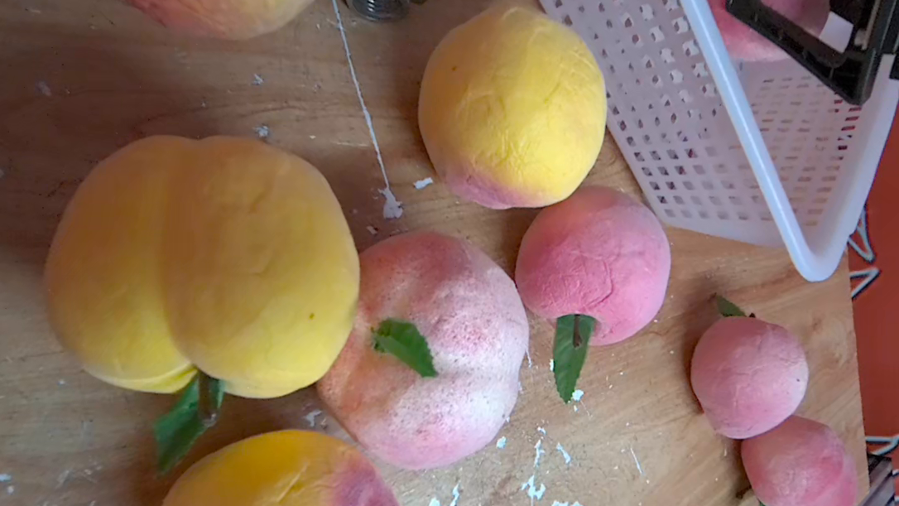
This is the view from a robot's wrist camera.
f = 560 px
Input: Suppose the right side of the image were blacked out. Would the pink peach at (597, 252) be hidden?
1) yes 2) no
Output: 1)
Input: Looking at this photo's reflection in a mirror, which side of the picture is the pink peach on, right or left?
1) right 2) left
Output: 2)
